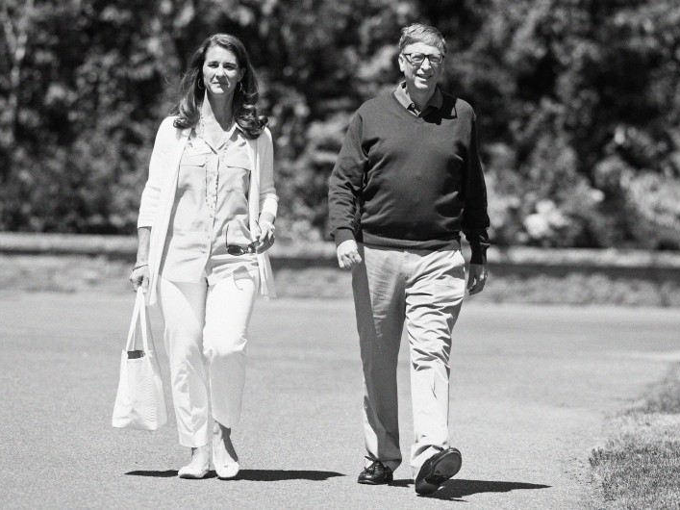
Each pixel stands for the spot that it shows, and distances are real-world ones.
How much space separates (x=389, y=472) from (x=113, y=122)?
935 inches

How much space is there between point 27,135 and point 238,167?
82.4 feet

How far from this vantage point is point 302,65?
118 feet

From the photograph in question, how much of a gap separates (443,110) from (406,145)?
0.99 feet

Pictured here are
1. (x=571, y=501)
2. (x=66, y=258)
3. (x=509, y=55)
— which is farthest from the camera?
(x=509, y=55)

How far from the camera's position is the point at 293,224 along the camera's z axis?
31530mm

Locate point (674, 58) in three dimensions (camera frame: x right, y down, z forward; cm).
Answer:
(448, -263, 3611)

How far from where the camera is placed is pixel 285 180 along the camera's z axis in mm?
32248

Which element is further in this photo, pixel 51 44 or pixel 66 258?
pixel 51 44

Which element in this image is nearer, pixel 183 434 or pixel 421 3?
pixel 183 434

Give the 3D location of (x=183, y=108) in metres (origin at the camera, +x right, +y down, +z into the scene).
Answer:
(-0.67, -0.63, 11.54)

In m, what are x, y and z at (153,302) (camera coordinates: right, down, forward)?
(-0.79, 0.20, 11.40)

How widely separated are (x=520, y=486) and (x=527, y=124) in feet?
82.4

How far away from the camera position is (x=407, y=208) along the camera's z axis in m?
11.3

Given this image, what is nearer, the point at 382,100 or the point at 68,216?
the point at 382,100

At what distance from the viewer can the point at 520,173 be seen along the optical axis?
3469cm

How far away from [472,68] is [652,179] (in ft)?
10.0

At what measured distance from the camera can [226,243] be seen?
11.3 metres

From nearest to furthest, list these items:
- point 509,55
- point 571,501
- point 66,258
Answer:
point 571,501 < point 66,258 < point 509,55

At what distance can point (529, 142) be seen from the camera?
36.3 m

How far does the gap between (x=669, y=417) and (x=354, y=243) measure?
192 inches

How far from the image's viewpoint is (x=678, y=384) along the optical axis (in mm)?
18741

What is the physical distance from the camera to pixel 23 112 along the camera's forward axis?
36083mm
